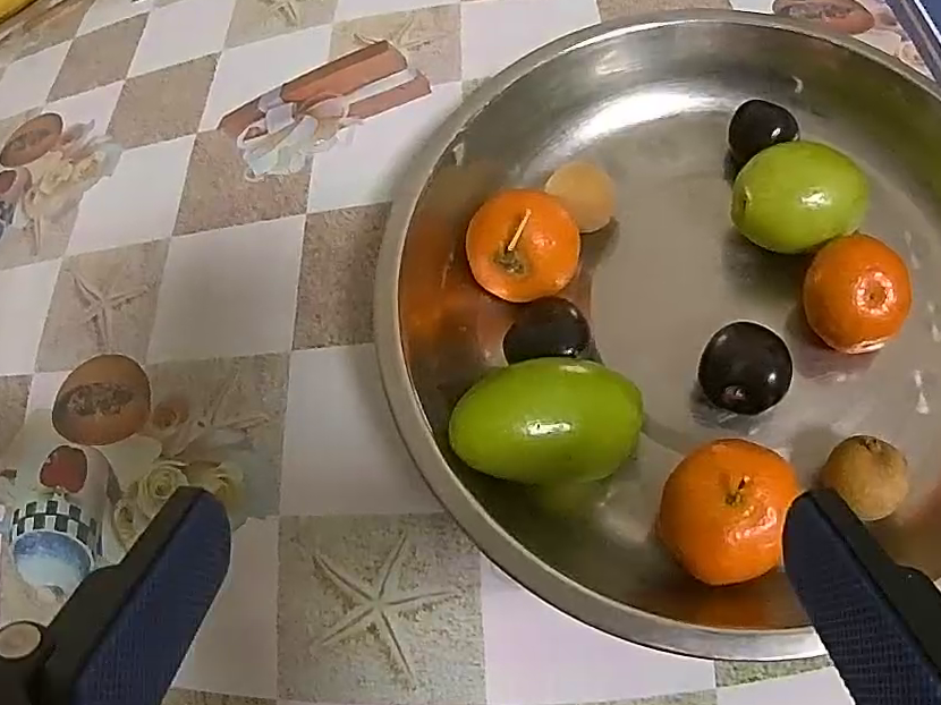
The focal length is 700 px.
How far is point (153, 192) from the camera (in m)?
0.296
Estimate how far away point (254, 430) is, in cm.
23.0
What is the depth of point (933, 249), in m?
0.223
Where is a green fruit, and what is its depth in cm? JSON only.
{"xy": [539, 418], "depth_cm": 18.2}
